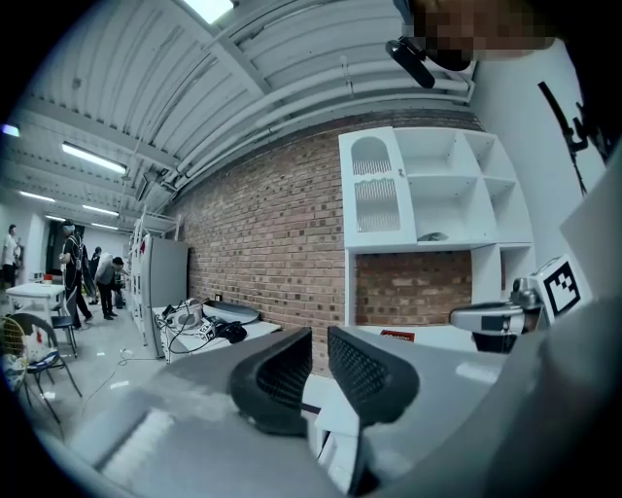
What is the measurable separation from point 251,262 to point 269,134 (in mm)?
1358

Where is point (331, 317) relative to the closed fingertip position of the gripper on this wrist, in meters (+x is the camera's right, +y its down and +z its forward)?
(0.103, 0.378, 0.794)

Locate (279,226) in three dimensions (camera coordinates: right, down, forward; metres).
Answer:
(-0.281, -0.201, 1.136)

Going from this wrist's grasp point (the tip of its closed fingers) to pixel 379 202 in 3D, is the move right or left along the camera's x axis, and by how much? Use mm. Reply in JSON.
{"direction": "right", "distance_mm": 272}

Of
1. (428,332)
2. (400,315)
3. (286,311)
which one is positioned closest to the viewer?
(428,332)

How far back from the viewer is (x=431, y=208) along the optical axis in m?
0.686

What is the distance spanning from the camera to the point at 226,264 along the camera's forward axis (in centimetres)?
133.6

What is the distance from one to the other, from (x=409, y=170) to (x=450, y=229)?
42.2 cm

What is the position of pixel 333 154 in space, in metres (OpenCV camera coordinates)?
(0.150, -0.771, 1.032)

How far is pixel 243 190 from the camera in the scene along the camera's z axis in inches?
53.94

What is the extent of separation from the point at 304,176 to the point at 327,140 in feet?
1.285

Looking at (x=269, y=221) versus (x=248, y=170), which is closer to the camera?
(x=269, y=221)

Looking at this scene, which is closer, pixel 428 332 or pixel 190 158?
pixel 428 332

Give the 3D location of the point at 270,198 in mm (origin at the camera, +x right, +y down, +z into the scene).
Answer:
(-384, -458, 1207)

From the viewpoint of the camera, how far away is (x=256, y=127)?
1.107 m

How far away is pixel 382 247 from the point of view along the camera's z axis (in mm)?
601

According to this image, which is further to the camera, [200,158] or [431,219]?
[200,158]

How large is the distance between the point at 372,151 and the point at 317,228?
583 mm

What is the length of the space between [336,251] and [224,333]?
0.857m

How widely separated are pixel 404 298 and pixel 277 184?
1292 mm

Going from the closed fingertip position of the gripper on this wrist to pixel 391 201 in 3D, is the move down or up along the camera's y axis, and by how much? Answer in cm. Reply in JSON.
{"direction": "up", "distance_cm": 26.5}

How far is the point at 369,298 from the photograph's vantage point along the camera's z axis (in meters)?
0.832

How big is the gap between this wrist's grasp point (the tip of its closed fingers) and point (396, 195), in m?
0.633

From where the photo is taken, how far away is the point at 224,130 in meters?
1.078

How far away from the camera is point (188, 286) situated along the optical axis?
64.65 inches

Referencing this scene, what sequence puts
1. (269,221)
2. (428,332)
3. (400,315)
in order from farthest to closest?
(269,221)
(400,315)
(428,332)

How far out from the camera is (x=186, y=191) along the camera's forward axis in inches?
81.18
